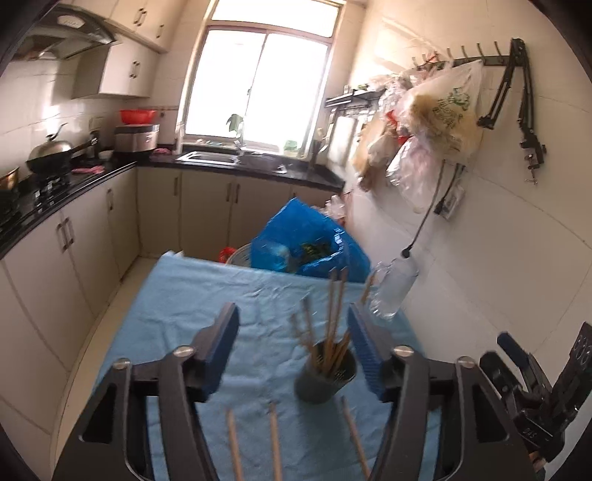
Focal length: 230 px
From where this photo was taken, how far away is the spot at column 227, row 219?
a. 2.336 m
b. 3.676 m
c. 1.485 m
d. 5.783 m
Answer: c. 1.485 m
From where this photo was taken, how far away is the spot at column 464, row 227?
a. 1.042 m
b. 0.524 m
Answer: b. 0.524 m
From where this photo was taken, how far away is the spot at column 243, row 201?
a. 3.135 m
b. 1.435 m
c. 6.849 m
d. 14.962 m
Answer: b. 1.435 m
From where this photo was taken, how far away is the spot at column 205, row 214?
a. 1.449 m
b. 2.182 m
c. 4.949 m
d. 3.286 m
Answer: a. 1.449 m
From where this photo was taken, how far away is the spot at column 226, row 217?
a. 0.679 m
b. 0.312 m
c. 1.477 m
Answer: c. 1.477 m
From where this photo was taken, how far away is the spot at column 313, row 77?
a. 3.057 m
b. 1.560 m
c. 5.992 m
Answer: b. 1.560 m
